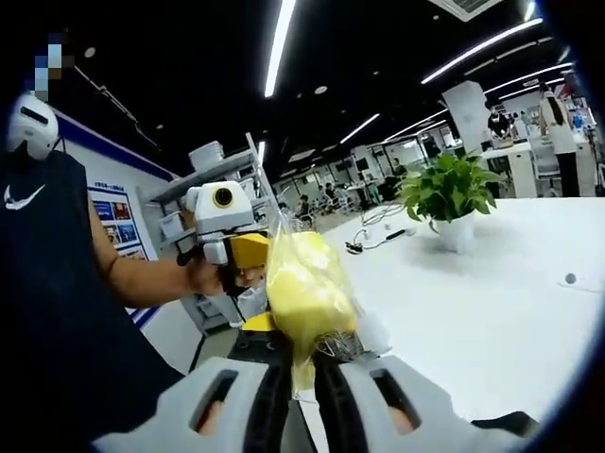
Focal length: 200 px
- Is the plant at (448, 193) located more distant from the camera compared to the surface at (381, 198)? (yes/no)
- no
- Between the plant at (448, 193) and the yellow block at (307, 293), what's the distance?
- around 23.1 in
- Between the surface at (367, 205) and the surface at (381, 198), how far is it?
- around 16.3 in
